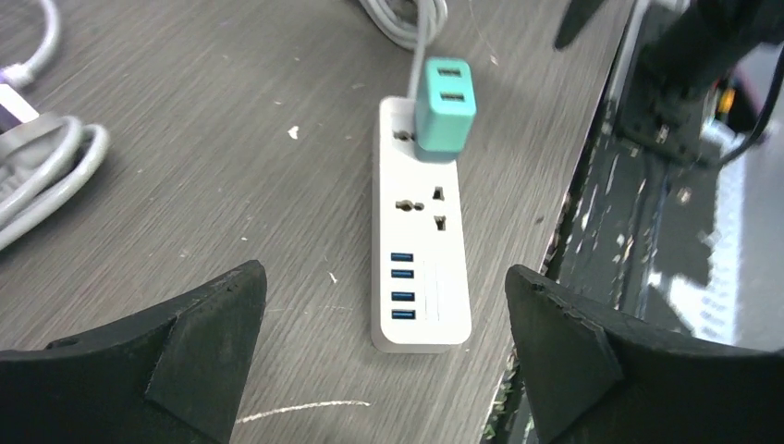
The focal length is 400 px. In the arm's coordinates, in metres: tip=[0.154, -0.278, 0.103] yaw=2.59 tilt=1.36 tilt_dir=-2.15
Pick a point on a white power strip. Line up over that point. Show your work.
White power strip: at (420, 319)
Where the gripper would land: (362, 328)
Offset right in the picture: about 0.027 m
Offset up in the picture: about -0.001 m
Picture right, in the arm's axes = (cos(yaw), sin(yaw)) = (cos(2.59), sin(2.59)) = (-0.852, 0.524)
Picture up, in the arm's axes = (-sin(yaw), cos(yaw)) = (-0.524, -0.852)
Move = offset right * picture right + offset up * picture up = 0.027 * (-0.852, 0.524) + (-0.001) * (-0.524, -0.852) = (-0.022, 0.015) m
New position = tip + move = (0.154, -0.278) + (-0.022, 0.015) = (0.132, -0.263) m
Length of the move = sqrt((-0.022)^2 + 0.015^2) = 0.027 m
Lined up before moving (within 0.02 m)? 0.027 >= 0.02, so no
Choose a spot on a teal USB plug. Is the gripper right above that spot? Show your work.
Teal USB plug: at (445, 111)
Where the gripper would land: (362, 328)
Offset right in the picture: about 0.032 m
Offset up in the picture: about 0.093 m
Picture right, in the arm's axes = (cos(yaw), sin(yaw)) = (cos(2.59), sin(2.59)) = (-0.852, 0.524)
Picture up, in the arm's axes = (-sin(yaw), cos(yaw)) = (-0.524, -0.852)
Move = offset right * picture right + offset up * picture up = 0.032 * (-0.852, 0.524) + 0.093 * (-0.524, -0.852) = (-0.076, -0.062) m
New position = tip + move = (0.154, -0.278) + (-0.076, -0.062) = (0.078, -0.340) m
Length of the move = sqrt((-0.076)^2 + (-0.062)^2) = 0.098 m
Lined up (within 0.02 m)? 0.098 >= 0.02, so no
